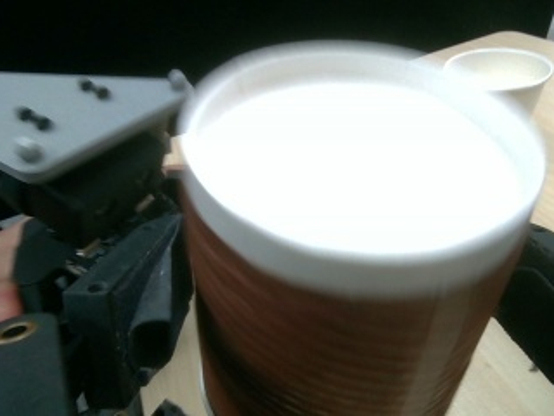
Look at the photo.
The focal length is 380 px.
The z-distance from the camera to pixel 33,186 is 129 mm.
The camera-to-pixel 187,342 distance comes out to 253 mm.
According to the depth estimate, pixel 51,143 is 125 mm from the camera.
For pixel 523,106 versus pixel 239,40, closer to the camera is pixel 523,106.
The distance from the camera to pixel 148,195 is 171 mm.
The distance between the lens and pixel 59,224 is 141 mm.
